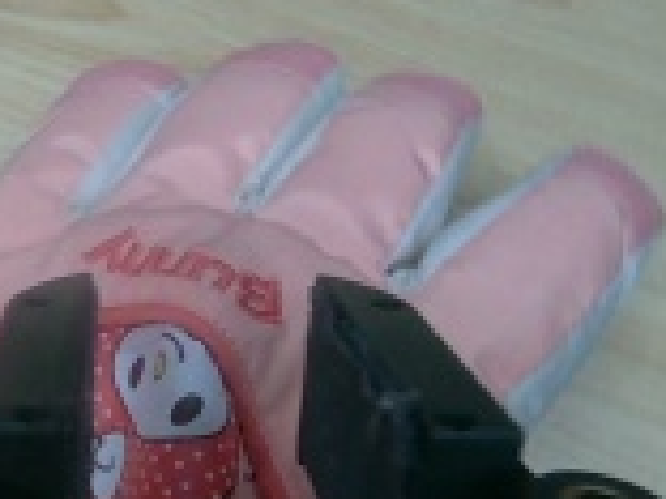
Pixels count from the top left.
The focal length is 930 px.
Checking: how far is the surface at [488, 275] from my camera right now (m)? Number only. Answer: 0.161
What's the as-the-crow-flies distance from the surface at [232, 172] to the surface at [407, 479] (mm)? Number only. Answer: 100
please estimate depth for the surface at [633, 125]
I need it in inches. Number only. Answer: 9.4
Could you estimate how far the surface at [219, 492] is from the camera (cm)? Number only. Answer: 11.2
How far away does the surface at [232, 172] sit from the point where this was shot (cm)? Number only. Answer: 16.7
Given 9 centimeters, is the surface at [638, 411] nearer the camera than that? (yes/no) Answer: no
